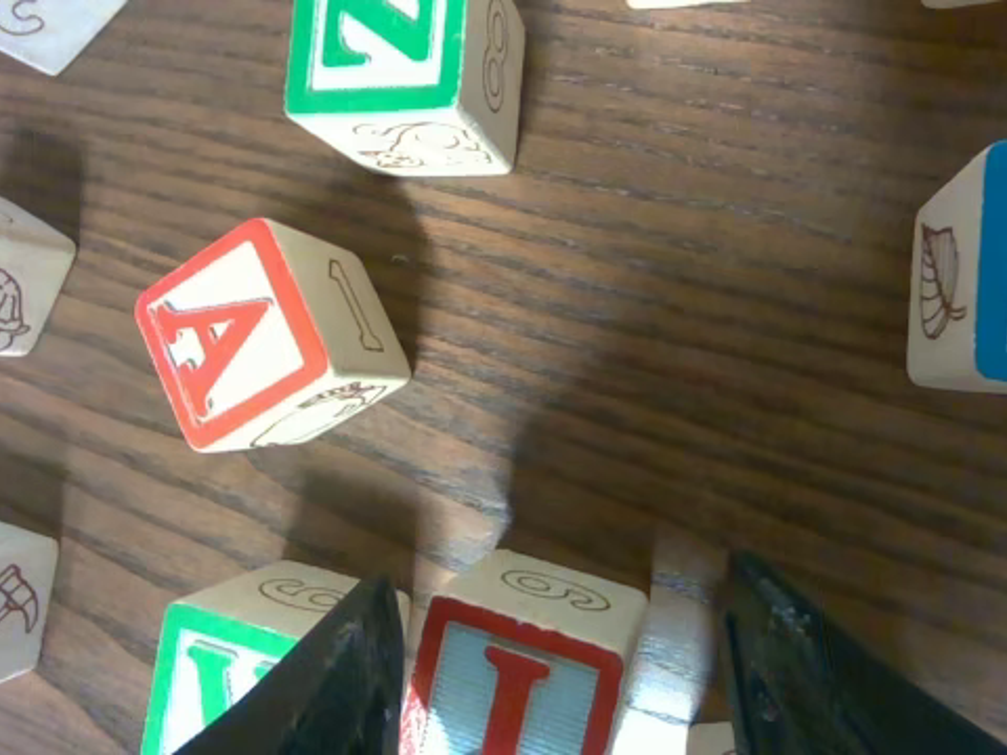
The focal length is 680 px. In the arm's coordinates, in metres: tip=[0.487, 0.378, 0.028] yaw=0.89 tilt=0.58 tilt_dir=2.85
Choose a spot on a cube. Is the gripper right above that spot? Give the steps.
Cube: pixel (277, 355)
Going straight down, the gripper lands at: (541, 624)
Error right in the image ≈ -0.042 m
Error up in the image ≈ 0.038 m
Image right, in the arm's axes = (cos(yaw), sin(yaw)) = (cos(0.89), sin(0.89)) = (0.629, 0.777)
Image up, in the arm's axes = (-sin(yaw), cos(yaw)) = (-0.777, 0.629)
Move = error right × image right + error up × image up = -0.042 × (0.629, 0.777) + 0.038 × (-0.777, 0.629) = (-0.056, -0.009) m
Target = tip + move = (0.487, 0.378) + (-0.056, -0.009) = (0.431, 0.369) m
Distance to move = √((-0.056)² + (-0.009)²) = 0.057 m
Lined up (within 0.02 m)? 0.057 ≥ 0.02, so no
